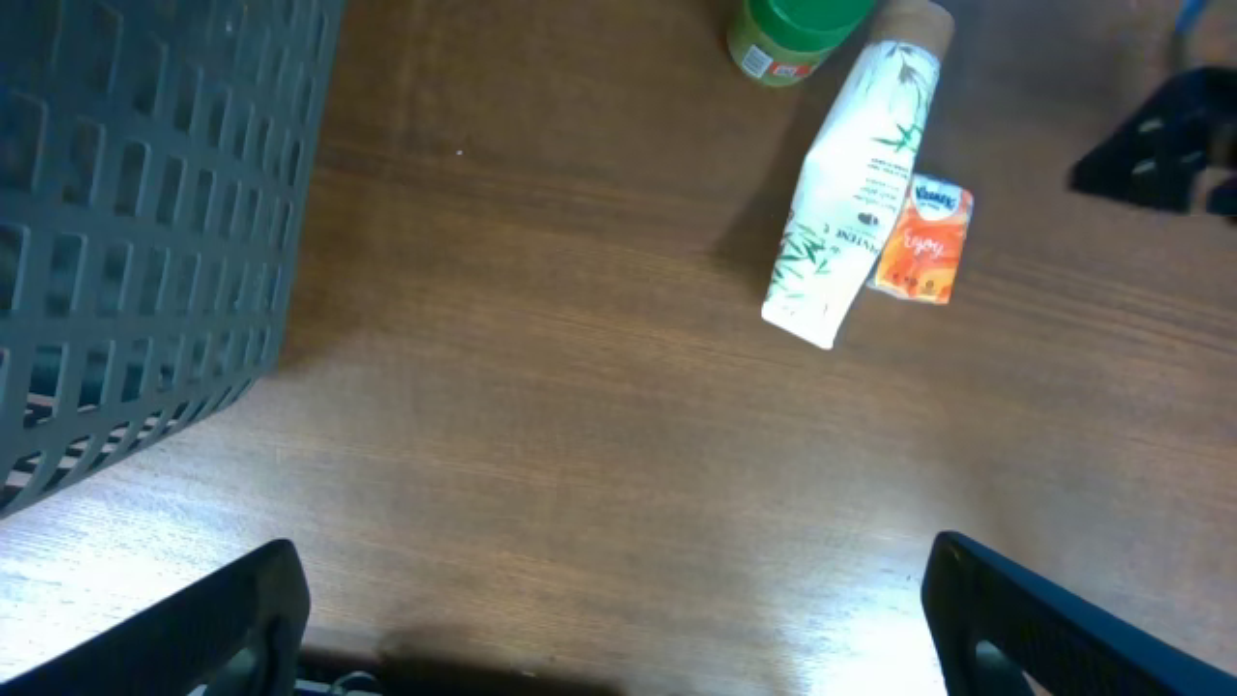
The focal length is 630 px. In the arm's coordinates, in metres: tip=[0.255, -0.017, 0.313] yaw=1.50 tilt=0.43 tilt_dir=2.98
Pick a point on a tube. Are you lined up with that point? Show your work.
Tube: pixel (849, 194)
Where the gripper would land: (598, 387)
Gap right in the image ≈ 0.154 m
Gap up in the image ≈ 0.125 m
Image right, in the arm's axes = (cos(yaw), sin(yaw)) = (cos(1.50), sin(1.50)) = (0.071, 0.997)
Image up, in the arm's axes = (-sin(yaw), cos(yaw)) = (-0.997, 0.071)
Move = gap right × image right + gap up × image up = 0.154 × (0.071, 0.997) + 0.125 × (-0.997, 0.071) = (-0.114, 0.162) m
Goal = tip + move = (0.255, -0.017) + (-0.114, 0.162) = (0.141, 0.145) m
Length of the move = √((-0.114)² + 0.162²) = 0.198 m
Lined up (within 0.02 m)? 0.198 ≥ 0.02, so no
